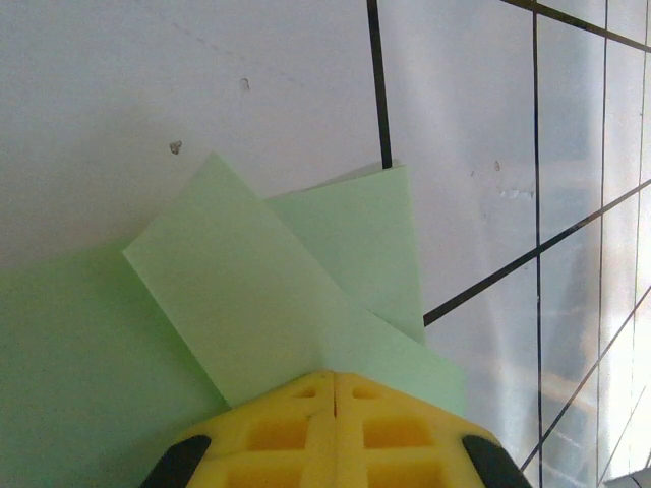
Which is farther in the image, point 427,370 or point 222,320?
point 427,370

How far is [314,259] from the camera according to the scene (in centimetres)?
8.9

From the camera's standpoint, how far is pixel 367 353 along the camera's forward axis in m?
0.10

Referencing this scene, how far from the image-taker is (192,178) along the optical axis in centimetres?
7.1

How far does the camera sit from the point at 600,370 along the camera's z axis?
0.27 metres

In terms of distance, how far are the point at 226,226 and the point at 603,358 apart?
0.30 m

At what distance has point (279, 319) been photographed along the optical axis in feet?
0.27

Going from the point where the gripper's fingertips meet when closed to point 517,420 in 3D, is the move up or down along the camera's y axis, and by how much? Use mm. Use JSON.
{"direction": "down", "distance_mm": 44}

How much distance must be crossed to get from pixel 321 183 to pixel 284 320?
3.1 centimetres

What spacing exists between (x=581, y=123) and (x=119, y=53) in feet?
0.73

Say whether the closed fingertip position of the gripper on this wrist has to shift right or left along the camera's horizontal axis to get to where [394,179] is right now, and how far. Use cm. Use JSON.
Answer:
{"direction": "right", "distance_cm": 1.7}

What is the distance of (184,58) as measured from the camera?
0.07 m

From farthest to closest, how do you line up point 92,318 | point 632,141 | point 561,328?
1. point 632,141
2. point 561,328
3. point 92,318

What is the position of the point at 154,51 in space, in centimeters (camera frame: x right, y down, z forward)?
(-2.8, -3.2, 6.5)

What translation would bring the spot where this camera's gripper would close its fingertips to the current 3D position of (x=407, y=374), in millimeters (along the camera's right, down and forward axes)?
(22, 2, 20)

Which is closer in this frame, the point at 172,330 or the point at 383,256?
the point at 172,330

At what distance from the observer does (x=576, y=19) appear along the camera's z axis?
0.19 metres

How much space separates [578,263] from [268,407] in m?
0.21

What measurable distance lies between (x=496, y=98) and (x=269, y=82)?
0.10m

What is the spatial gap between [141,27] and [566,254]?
0.699 feet

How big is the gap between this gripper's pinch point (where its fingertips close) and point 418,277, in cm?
4.4

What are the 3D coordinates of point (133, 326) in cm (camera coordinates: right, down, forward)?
(-3.1, 1.3, 6.6)

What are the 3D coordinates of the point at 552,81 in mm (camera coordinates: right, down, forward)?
(102, -73, 177)

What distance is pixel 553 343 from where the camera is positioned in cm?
20.3

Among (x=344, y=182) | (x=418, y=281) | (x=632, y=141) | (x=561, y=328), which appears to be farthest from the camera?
(x=632, y=141)

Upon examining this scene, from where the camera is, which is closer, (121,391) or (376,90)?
(121,391)

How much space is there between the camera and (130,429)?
0.07 metres
